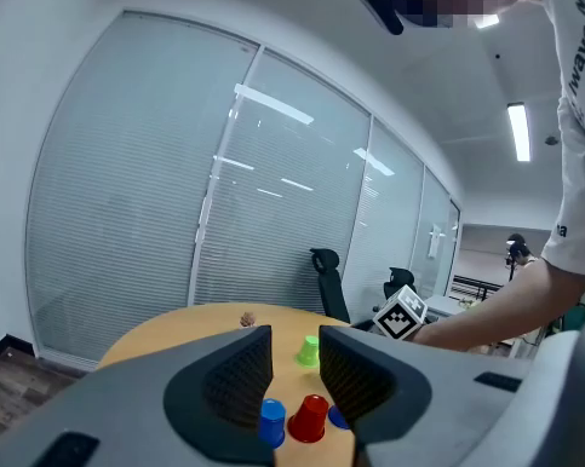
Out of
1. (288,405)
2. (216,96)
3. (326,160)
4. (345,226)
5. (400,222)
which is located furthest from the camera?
(400,222)

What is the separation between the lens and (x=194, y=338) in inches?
18.48

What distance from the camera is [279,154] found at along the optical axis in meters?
1.073

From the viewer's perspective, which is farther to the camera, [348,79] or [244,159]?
[348,79]

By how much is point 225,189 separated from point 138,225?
49.5 centimetres

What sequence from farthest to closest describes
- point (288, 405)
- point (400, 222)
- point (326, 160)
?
point (400, 222) → point (326, 160) → point (288, 405)

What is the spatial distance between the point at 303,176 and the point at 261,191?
30.8 centimetres

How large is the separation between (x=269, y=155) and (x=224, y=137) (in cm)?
27.7

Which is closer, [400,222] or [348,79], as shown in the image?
[348,79]

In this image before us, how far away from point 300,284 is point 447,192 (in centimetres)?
287.1

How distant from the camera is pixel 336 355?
0.091 metres

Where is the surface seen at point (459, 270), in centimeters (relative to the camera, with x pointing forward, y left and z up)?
(307.4, -362.2, -77.5)

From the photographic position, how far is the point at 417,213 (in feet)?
6.210

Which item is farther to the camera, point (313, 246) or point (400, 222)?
point (400, 222)

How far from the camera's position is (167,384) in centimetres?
4.8

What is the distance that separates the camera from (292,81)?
3.469 feet

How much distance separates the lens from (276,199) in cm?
109.6

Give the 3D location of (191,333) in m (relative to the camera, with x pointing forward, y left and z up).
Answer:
(0.491, 0.319, -0.314)

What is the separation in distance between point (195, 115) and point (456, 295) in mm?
4795

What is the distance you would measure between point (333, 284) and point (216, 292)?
0.721 metres

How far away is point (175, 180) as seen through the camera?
83.4 centimetres

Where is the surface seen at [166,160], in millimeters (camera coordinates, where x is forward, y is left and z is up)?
(801, 645, 380)

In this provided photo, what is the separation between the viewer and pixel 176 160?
824 mm
